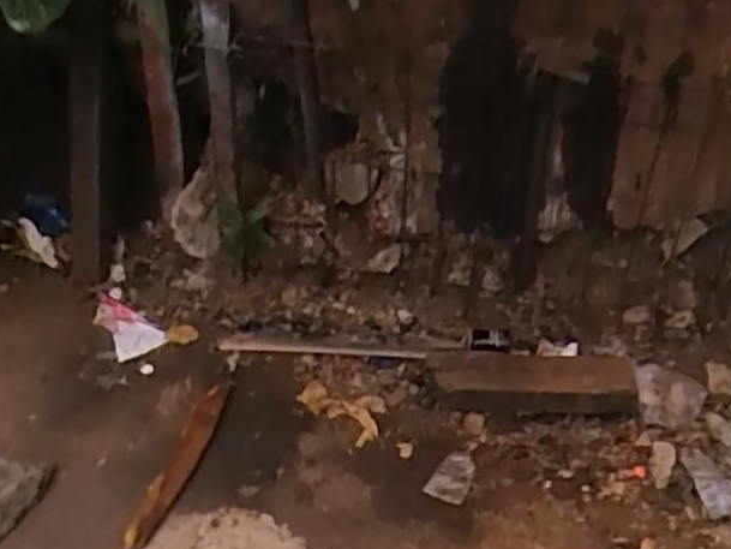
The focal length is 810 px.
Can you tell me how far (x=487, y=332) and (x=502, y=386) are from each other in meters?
0.137

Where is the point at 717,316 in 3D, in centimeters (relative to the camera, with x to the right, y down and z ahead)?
(80.8, 9.7, 183.4)

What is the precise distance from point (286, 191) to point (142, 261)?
45.2cm

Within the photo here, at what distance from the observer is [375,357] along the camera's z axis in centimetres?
181.3

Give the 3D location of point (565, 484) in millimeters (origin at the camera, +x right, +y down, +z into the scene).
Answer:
(406, 425, 1629)

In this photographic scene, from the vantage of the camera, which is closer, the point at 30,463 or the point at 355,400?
the point at 30,463

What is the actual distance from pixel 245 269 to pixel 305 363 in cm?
29.6

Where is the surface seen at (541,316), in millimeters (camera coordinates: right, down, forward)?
(405, 96, 1843)

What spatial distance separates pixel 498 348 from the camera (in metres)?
1.780

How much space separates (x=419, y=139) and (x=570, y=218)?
378 millimetres

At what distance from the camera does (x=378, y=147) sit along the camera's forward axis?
175.8 cm

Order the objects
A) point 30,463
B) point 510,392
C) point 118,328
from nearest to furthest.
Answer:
point 30,463, point 510,392, point 118,328

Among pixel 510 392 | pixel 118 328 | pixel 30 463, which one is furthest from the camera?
pixel 118 328

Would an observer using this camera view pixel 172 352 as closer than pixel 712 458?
No

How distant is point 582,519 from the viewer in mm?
1575

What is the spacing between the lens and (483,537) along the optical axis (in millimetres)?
1541

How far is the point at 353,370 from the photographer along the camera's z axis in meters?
1.810

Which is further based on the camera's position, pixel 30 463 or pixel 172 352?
pixel 172 352

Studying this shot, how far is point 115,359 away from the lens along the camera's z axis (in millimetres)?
1847

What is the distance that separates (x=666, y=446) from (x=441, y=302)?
1.916 feet

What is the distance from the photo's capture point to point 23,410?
5.656ft

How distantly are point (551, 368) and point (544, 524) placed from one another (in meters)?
0.328

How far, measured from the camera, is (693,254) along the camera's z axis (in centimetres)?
178.7
